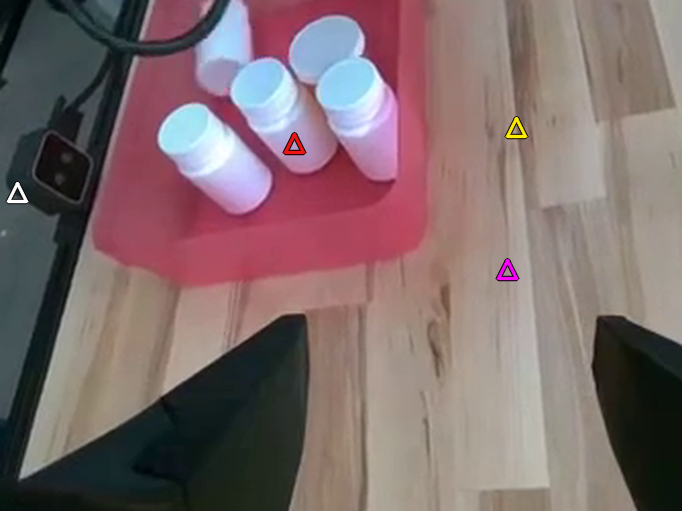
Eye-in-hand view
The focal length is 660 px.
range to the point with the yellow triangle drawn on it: 38.2 cm
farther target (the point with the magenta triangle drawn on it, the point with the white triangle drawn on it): the point with the white triangle drawn on it
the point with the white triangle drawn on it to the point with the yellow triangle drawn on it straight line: 33.4 cm
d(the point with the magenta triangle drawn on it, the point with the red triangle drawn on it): 14.7 cm
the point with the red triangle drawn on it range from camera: 39.6 cm
